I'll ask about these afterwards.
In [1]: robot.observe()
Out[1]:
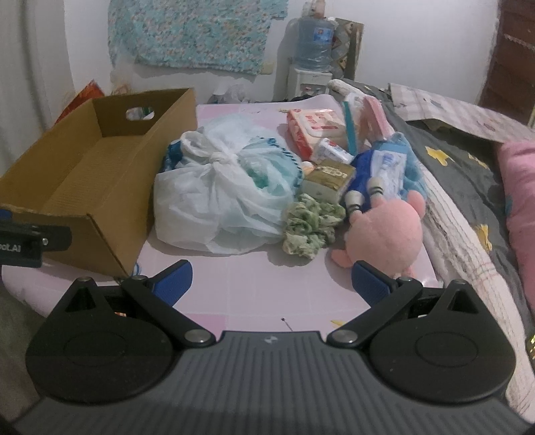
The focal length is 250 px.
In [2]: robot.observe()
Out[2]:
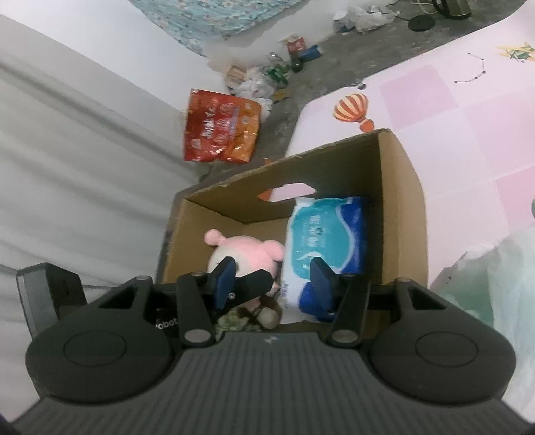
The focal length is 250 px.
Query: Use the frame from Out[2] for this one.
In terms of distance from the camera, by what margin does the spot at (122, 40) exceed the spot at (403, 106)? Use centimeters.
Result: 72 cm
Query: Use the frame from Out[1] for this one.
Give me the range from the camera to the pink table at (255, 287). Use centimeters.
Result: 29 cm
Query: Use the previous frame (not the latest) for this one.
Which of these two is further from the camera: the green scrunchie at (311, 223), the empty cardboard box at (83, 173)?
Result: the empty cardboard box
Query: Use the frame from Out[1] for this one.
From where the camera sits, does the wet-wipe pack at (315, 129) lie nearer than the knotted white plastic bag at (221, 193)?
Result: nope
